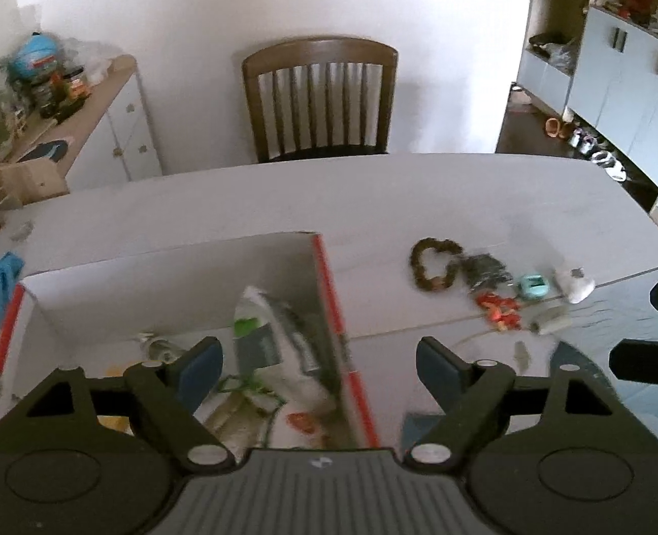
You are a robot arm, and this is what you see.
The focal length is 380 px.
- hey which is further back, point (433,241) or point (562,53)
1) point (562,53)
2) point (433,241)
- 1
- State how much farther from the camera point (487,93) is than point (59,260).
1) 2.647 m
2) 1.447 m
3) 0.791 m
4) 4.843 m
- 3
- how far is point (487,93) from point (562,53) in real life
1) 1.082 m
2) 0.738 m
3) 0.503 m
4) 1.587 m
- 4
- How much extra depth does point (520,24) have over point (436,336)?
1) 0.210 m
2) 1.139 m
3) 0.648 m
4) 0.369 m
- 3
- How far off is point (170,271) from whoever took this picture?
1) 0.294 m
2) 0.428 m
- 1
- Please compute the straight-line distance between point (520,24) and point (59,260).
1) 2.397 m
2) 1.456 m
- 2
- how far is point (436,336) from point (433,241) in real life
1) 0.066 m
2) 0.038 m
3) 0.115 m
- 3
